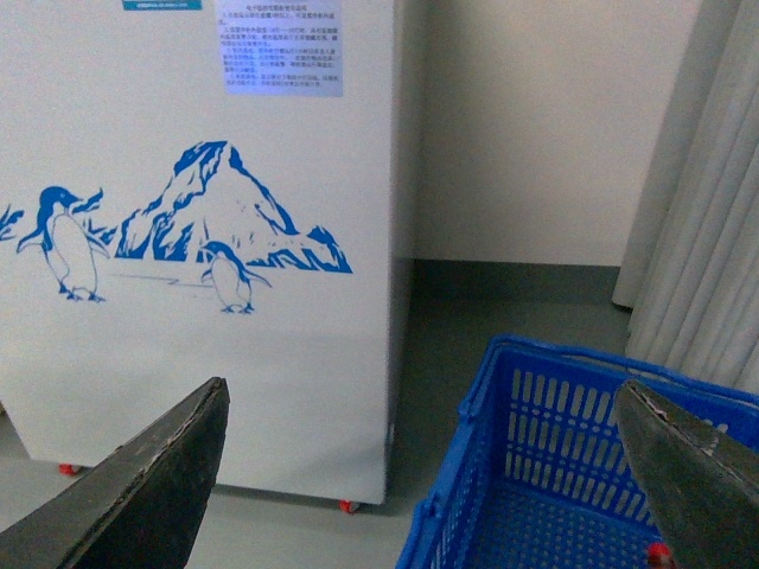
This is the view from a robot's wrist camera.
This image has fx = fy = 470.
Estimate how much forward motion is left before the fingertips come level with the chest freezer at 206,172. Roughly is fine.
It's 35 centimetres.
what sideways move puts the gripper in line with the chest freezer at 206,172? Roughly is fine.
17 centimetres left, roughly.
